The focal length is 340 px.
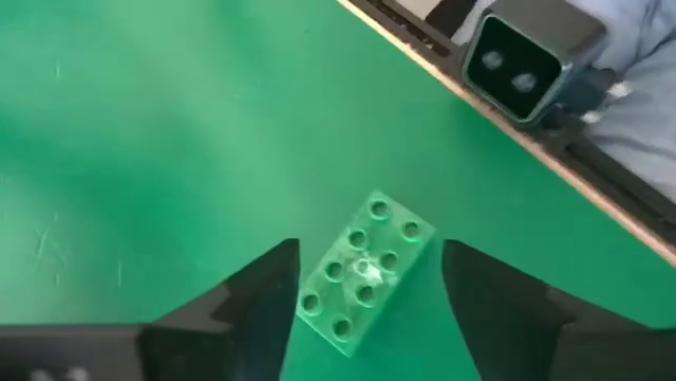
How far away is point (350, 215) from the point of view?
0.549 feet

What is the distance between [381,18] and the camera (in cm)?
20.7

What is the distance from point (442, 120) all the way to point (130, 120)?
179 mm

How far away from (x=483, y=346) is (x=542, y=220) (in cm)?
9.9

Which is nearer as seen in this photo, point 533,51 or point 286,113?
point 533,51

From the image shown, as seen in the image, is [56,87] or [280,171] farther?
[56,87]

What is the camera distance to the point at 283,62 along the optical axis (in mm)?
202

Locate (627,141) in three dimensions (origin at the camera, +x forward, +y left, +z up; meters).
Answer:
(0.169, -0.143, 0.026)

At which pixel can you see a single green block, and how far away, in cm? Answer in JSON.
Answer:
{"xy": [363, 272], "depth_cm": 13.7}

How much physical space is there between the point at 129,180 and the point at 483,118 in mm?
193

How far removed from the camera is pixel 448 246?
0.335 ft

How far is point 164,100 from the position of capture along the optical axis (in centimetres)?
20.2

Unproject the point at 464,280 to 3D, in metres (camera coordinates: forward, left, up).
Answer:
(0.089, -0.032, -0.023)

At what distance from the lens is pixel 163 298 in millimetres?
163

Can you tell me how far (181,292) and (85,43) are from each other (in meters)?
0.18

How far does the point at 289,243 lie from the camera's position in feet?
0.33

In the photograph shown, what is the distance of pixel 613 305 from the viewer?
0.14m

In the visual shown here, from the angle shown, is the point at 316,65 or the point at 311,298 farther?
the point at 316,65
